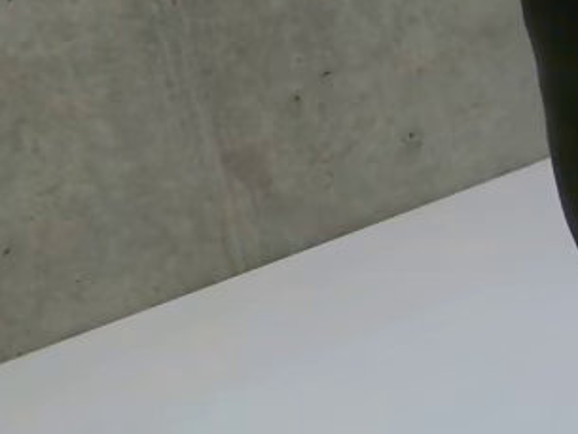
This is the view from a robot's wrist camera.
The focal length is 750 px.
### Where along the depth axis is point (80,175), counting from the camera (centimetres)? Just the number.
66.9

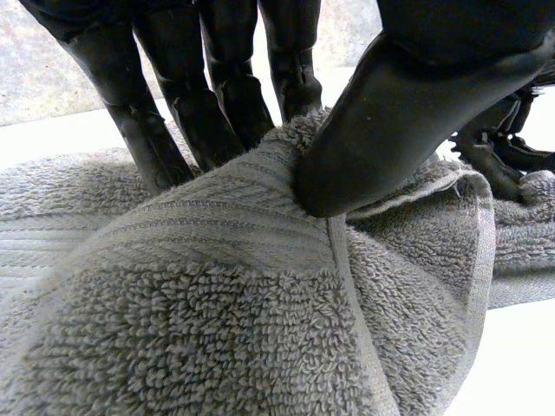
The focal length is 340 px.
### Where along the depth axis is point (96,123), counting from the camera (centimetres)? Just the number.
57.5

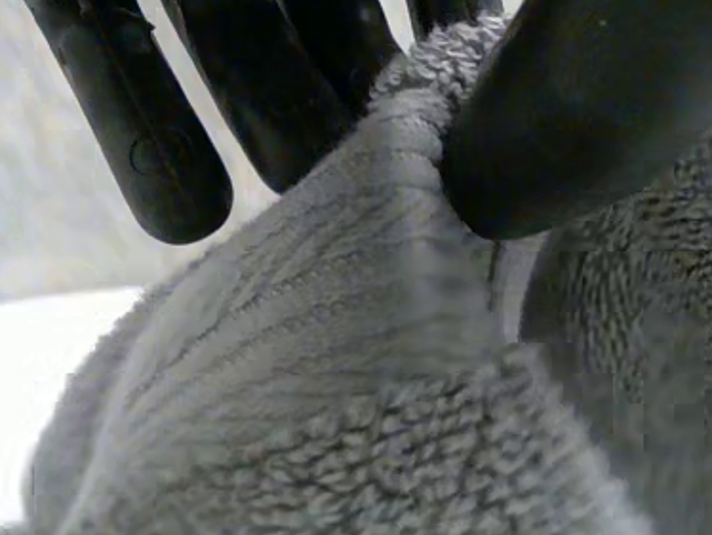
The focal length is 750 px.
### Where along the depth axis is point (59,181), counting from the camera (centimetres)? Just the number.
61.2

